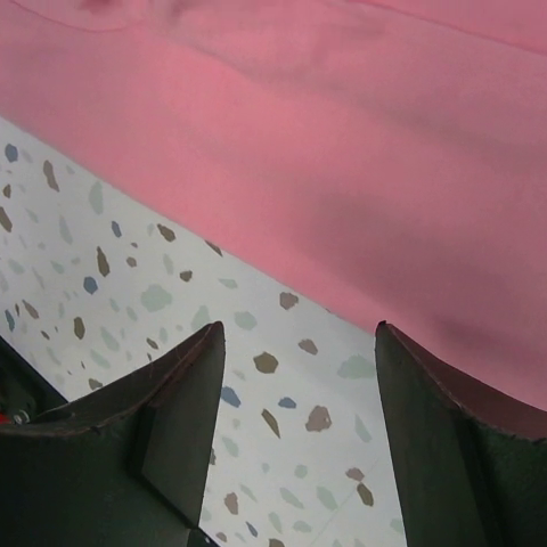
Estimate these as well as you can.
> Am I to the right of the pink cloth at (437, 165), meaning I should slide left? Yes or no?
no
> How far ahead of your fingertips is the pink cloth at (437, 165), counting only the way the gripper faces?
About 0.049 m, forward only.
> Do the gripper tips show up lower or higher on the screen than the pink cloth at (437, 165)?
In the shot, the gripper tips appear lower than the pink cloth at (437, 165).
